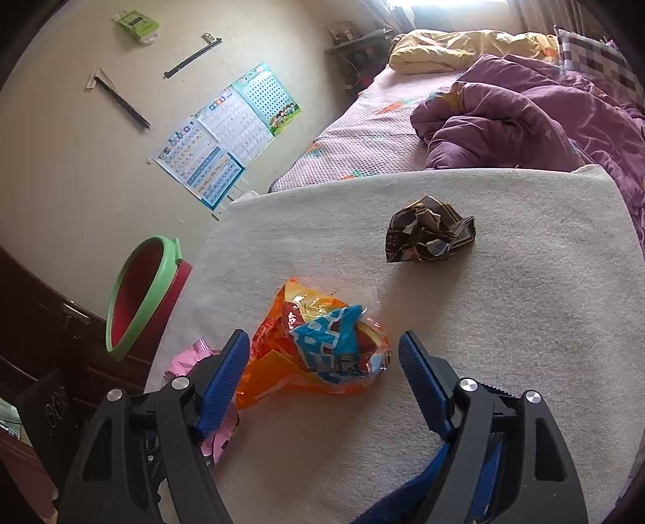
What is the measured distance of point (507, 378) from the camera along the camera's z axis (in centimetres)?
10.6

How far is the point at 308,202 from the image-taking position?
0.917 ft

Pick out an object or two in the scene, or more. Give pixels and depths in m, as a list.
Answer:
- crumpled brown wrapper (427, 229): 0.145 m

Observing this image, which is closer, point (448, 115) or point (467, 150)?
point (467, 150)

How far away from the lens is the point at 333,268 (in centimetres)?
21.3

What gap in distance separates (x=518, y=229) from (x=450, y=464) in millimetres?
172

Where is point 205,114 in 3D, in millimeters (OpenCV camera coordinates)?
(-779, -1054, 1262)

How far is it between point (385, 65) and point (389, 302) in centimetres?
271.6

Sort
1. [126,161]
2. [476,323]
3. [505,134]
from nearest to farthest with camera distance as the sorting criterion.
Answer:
[476,323] → [505,134] → [126,161]

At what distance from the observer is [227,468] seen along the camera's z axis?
0.158 metres

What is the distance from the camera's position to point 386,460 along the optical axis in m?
0.116

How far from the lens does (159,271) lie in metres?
0.310

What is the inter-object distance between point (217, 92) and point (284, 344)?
183.4 centimetres

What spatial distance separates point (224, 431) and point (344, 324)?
14.3 centimetres

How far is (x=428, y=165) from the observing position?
0.497m

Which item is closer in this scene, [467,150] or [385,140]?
[467,150]

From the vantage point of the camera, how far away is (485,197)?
0.556 ft

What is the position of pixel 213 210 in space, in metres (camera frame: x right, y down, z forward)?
(-0.745, -0.429, 1.539)
